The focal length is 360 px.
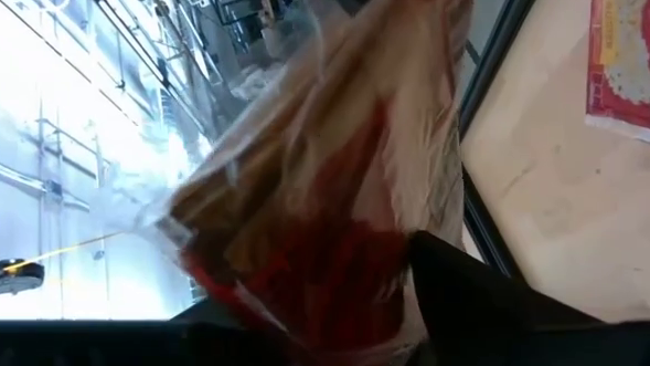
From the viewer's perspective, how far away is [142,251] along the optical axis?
12.056ft

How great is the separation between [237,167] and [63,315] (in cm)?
324.9

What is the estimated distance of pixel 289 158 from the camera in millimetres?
76

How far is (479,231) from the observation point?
626mm

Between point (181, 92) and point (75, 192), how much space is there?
2243 mm

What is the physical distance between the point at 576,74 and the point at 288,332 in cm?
38.3

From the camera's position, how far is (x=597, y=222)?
37.2cm

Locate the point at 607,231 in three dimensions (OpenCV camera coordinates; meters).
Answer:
(0.287, 0.049, 0.363)

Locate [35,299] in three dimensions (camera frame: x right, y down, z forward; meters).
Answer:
(-1.977, 0.792, 2.381)

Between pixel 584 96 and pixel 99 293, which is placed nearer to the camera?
pixel 584 96

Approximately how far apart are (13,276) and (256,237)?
2633 mm

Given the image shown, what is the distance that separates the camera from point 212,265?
0.065 metres

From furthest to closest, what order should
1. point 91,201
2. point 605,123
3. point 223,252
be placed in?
point 91,201
point 605,123
point 223,252

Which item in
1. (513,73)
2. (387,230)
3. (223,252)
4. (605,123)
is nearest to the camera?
(223,252)

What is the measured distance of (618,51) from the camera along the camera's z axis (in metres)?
0.277

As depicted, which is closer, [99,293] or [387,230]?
[387,230]

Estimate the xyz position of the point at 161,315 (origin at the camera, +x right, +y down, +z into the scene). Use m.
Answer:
(-1.668, 1.351, 3.586)

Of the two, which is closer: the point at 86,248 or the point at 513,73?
the point at 513,73

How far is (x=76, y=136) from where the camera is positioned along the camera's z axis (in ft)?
10.877

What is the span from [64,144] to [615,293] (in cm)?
384.6

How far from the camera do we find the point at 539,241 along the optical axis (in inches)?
19.19

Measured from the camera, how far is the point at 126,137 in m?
4.086

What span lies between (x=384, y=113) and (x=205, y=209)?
0.053m
